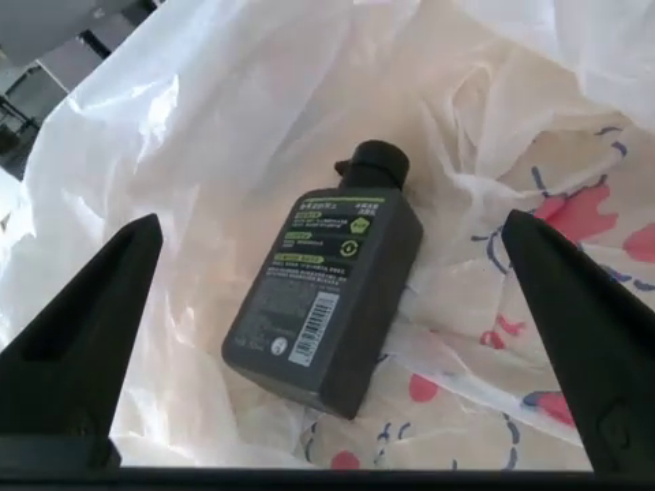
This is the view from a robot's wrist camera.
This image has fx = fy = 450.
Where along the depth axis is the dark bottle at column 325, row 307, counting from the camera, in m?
about 0.220 meters
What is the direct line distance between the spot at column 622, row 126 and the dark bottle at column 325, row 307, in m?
about 0.182 meters
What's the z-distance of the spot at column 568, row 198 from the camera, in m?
about 0.235 meters
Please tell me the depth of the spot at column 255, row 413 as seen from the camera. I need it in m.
about 0.248 meters
